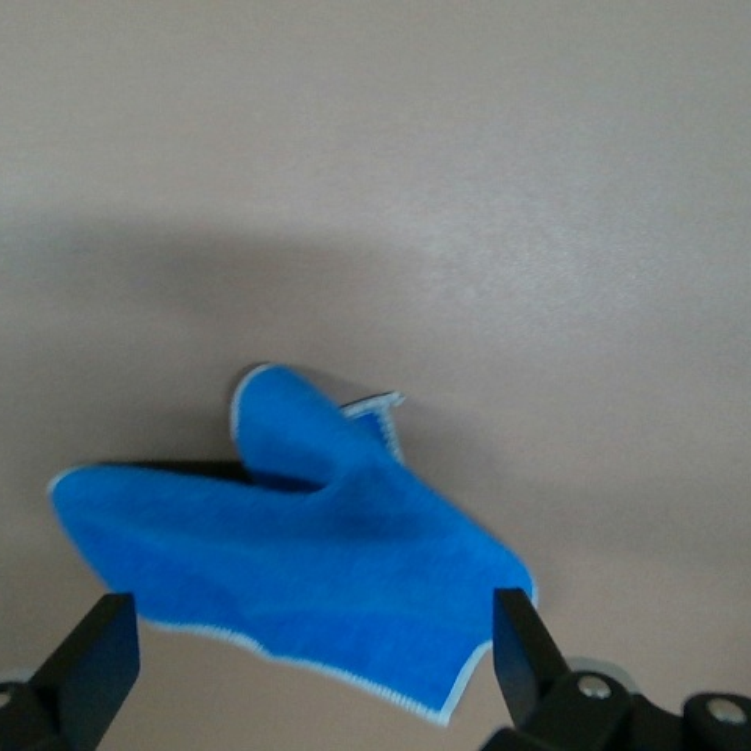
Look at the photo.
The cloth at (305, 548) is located 10 cm from the end effector's fingertips.
